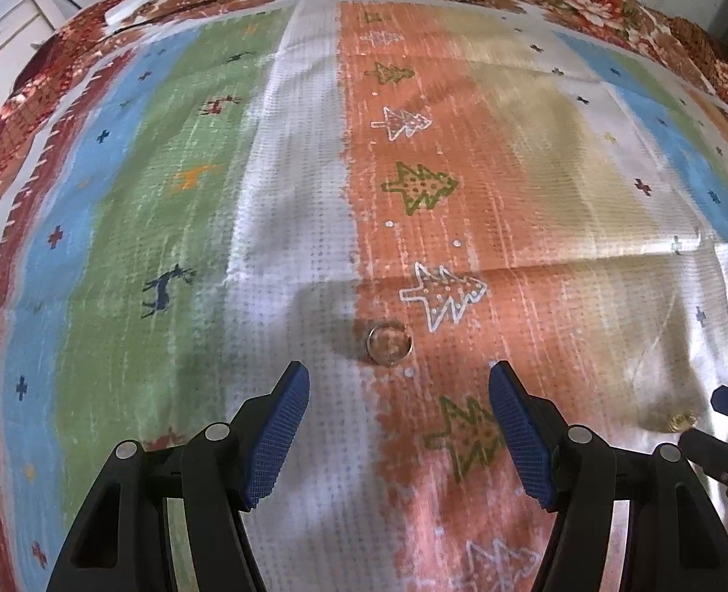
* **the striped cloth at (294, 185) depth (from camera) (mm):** 185
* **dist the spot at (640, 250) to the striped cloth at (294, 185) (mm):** 226
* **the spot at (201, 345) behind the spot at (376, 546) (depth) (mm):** 34
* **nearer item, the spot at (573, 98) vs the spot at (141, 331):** spot at (141, 331)
